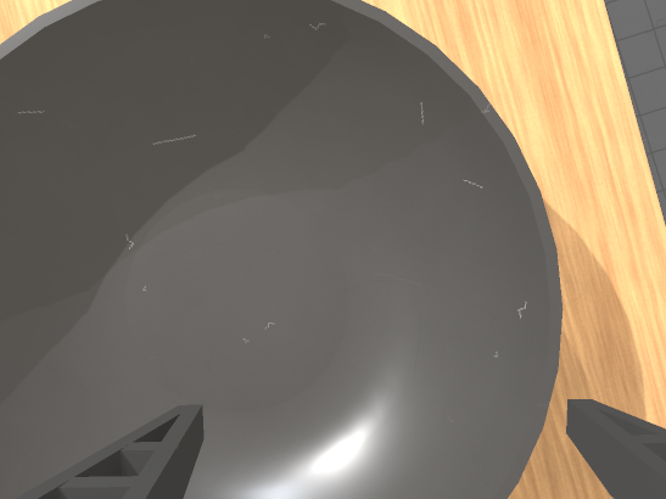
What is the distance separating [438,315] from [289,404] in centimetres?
5.3

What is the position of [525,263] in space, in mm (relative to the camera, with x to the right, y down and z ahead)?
(49, 4, 175)

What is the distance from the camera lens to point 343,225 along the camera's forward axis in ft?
0.68

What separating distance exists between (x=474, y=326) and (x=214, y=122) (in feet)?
0.31

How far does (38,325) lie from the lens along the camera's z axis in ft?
0.65

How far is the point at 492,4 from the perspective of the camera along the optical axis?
21.3cm

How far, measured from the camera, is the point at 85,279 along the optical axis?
205 millimetres

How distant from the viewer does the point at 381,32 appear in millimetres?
169

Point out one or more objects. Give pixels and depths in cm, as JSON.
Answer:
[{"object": "bowl", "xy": [239, 265], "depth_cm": 20.7}]

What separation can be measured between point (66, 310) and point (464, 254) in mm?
119

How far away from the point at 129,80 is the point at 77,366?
0.281 ft

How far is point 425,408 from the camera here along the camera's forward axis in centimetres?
19.6

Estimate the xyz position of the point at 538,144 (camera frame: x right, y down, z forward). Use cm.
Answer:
(6.4, -3.3, 21.3)

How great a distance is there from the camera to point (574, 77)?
0.21m

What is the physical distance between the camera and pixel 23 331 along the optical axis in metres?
0.20
